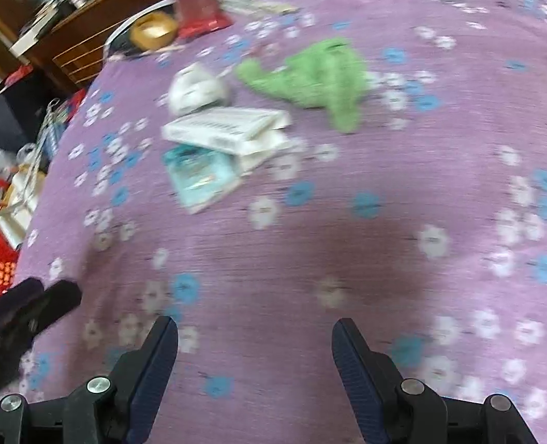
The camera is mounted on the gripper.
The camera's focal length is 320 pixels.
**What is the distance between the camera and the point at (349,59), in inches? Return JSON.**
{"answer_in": 9.2}

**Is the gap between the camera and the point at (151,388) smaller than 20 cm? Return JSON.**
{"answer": true}

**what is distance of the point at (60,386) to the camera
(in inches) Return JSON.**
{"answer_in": 8.9}

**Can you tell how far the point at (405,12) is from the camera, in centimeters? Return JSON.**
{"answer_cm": 33.2}

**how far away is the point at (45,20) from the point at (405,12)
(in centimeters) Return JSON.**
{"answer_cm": 112.7}

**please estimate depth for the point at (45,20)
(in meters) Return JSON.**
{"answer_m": 0.726}

